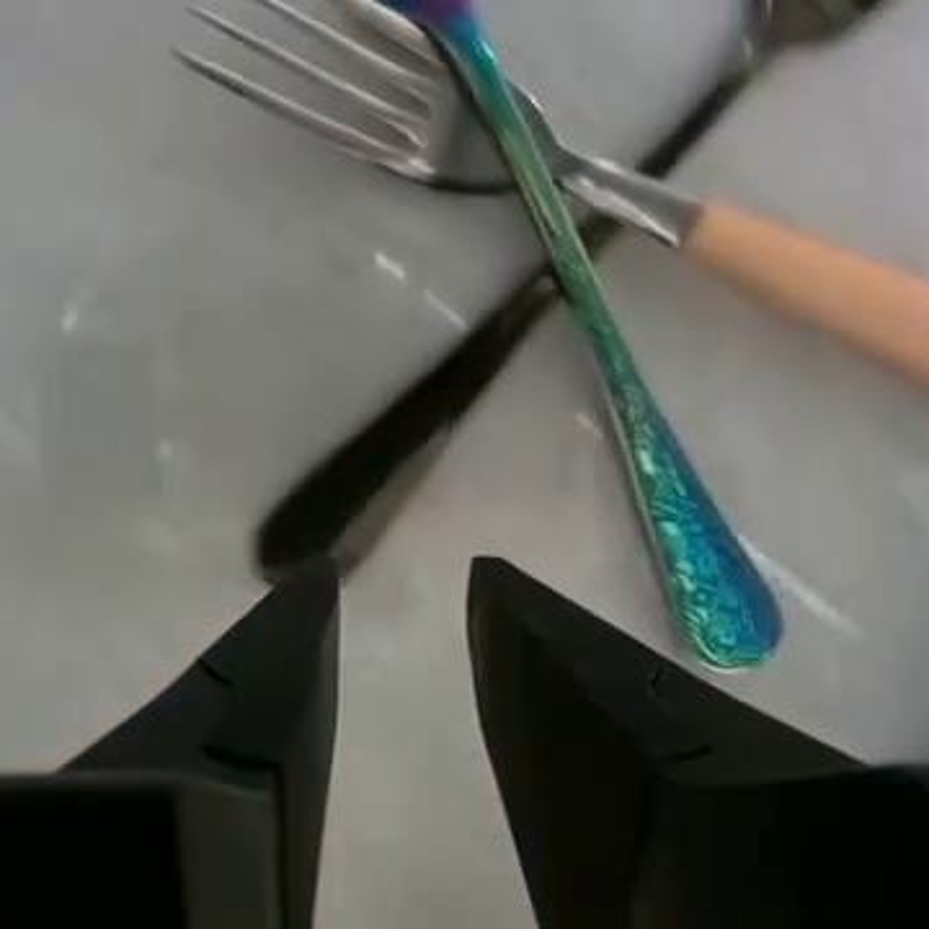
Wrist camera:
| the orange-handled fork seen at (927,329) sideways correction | 103 mm right. |
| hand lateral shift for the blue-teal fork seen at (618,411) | 44 mm right. |
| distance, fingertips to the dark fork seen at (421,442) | 61 mm. |
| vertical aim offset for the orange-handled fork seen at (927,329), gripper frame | 22 mm up. |
